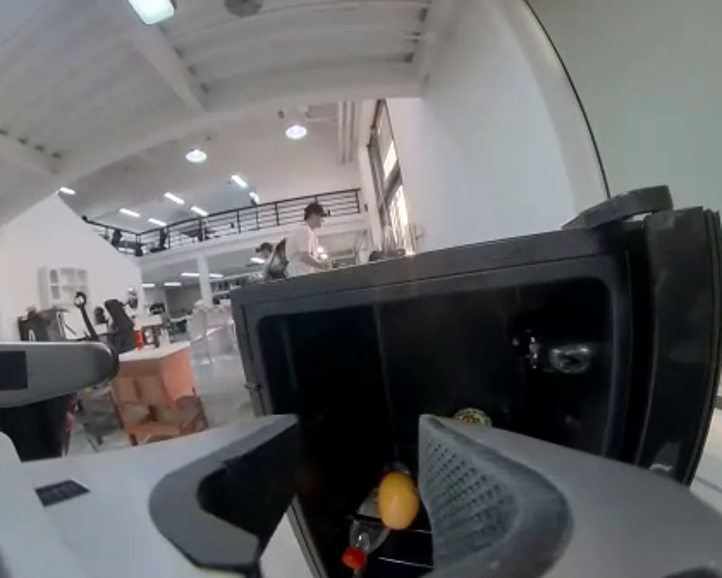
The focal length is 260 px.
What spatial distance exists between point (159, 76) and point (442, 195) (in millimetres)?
2777

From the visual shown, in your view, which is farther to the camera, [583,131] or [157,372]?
[157,372]

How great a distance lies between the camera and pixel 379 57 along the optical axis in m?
1.94

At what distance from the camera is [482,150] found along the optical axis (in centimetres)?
155.4

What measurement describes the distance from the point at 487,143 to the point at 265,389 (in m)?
1.85

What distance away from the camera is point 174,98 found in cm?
182.3

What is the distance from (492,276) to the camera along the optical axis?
6.84 inches

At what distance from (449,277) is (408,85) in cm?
267.9

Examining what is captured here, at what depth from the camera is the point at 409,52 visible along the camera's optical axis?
6.262 ft

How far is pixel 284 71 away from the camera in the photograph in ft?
6.27

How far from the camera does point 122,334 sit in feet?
6.70

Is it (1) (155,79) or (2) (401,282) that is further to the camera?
(1) (155,79)

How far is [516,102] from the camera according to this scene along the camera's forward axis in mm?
1105

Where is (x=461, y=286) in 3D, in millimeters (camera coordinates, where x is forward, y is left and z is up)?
(183, -73, 2)

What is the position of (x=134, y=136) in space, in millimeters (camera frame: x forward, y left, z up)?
(1829, 2167, 1468)

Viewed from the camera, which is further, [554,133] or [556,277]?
[554,133]

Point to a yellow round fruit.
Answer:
(399, 501)

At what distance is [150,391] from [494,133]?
299.0cm

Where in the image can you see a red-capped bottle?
(361, 546)
